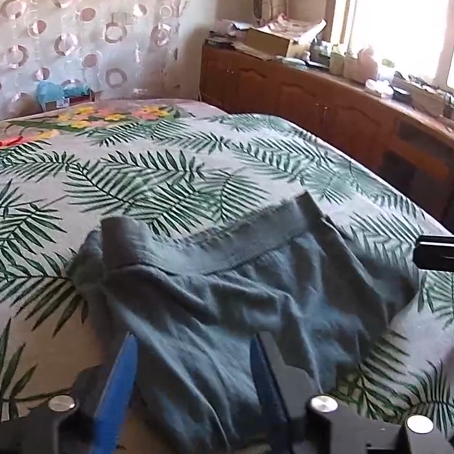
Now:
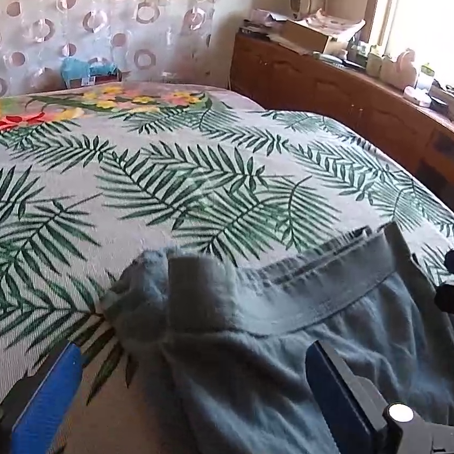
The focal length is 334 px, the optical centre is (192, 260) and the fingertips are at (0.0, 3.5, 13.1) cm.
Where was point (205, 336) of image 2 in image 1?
[124, 269]
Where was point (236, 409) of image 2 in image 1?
[154, 325]
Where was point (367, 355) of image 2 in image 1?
[271, 292]
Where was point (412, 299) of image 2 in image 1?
[323, 251]
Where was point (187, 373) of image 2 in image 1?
[116, 299]
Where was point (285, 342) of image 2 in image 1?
[192, 278]
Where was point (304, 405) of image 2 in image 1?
[211, 327]
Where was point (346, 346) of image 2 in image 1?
[250, 284]
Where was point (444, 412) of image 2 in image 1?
[353, 338]
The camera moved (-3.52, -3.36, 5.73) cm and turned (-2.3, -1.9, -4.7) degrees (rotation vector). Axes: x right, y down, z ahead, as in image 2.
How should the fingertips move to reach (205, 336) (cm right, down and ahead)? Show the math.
In image 1: (124, 269)
Lens distortion: small
Corrected for the turn = (124, 269) rotated by (2.3, 1.9, 4.7) degrees = (135, 250)
Disparity in y = 250 - 336 = -86 px
Pixels from centre = 250 - 260 = -10 px
Depth = (focal length * move down - pixels from centre * move ahead) / disparity = (334 * (-3.36) - (-10) * 5.73) / (-86) = (-1122.24 - (-57.3)) / (-86) = -1064.94 / (-86) = 12.4 cm
Right of the camera = (x - centre x) * depth / focal length = (205 - 192) * 12.4 / 334 = 0.5 cm
Down from the camera = (y - centre y) * depth / focal length = (336 - 260) * 12.4 / 334 = 2.8 cm
Offset = (right, down, depth) - fingertips = (0.5, 2.8, 12.4) - (0.0, 3.5, 13.1) = (0.5, -0.7, -0.7) cm
Between the fingers? yes
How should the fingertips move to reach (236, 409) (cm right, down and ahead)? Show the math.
In image 1: (154, 325)
Lens distortion: too large to triangulate
Estimated depth: about 12.1 cm
Right of the camera: about 1.7 cm
Down from the camera: about 5.8 cm
Offset = (right, down, depth) - fingertips = (1.7, 5.8, 12.1) - (0.0, 3.5, 13.1) = (1.7, 2.3, -1.0) cm
Between the fingers? no
